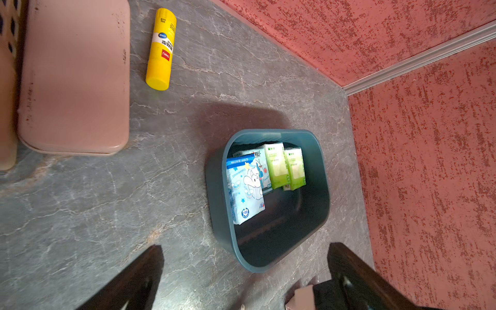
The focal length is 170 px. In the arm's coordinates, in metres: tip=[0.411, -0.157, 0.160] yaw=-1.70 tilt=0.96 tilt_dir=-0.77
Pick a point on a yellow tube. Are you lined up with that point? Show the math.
Yellow tube: pixel (164, 29)
Where the gripper would land if lowered vertically: (163, 225)
Offset right in the image ≈ -0.030 m
Offset up in the image ≈ 0.219 m
Image right, in the arm's axes = (cos(yaw), sin(yaw)) = (cos(-1.70), sin(-1.70)) = (-0.129, -0.992)
Image up, in the arm's axes = (-sin(yaw), cos(yaw)) = (0.992, -0.129)
Move = offset right × image right + offset up × image up = -0.030 × (-0.129, -0.992) + 0.219 × (0.992, -0.129) = (0.221, 0.002) m
Target = tip + move = (0.411, -0.157) + (0.221, 0.002) = (0.632, -0.155) m
Length of the move = √(0.221² + 0.002²) = 0.221 m
Lined up (within 0.02 m)? 0.221 ≥ 0.02, so no
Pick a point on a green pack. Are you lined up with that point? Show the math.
Green pack: pixel (293, 155)
Where the gripper would land if lowered vertically: (163, 225)
Offset right in the image ≈ 0.222 m
Offset up in the image ≈ 0.107 m
Image right, in the arm's axes = (cos(yaw), sin(yaw)) = (cos(-1.70), sin(-1.70)) = (-0.129, -0.992)
Image up, in the arm's axes = (-sin(yaw), cos(yaw)) = (0.992, -0.129)
Move = offset right × image right + offset up × image up = 0.222 × (-0.129, -0.992) + 0.107 × (0.992, -0.129) = (0.078, -0.234) m
Target = tip + move = (0.411, -0.157) + (0.078, -0.234) = (0.489, -0.391) m
Length of the move = √(0.078² + (-0.234)²) = 0.247 m
Lined up (within 0.02 m)? 0.247 ≥ 0.02, so no
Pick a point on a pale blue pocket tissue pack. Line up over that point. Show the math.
Pale blue pocket tissue pack: pixel (243, 173)
Where the gripper would land if lowered vertically: (163, 225)
Offset right in the image ≈ 0.070 m
Offset up in the image ≈ 0.057 m
Image right, in the arm's axes = (cos(yaw), sin(yaw)) = (cos(-1.70), sin(-1.70)) = (-0.129, -0.992)
Image up, in the arm's axes = (-sin(yaw), cos(yaw)) = (0.992, -0.129)
Move = offset right × image right + offset up × image up = 0.070 × (-0.129, -0.992) + 0.057 × (0.992, -0.129) = (0.048, -0.077) m
Target = tip + move = (0.411, -0.157) + (0.048, -0.077) = (0.459, -0.234) m
Length of the move = √(0.048² + (-0.077)²) = 0.091 m
Already lined up (within 0.02 m)? 0.091 ≥ 0.02, so no
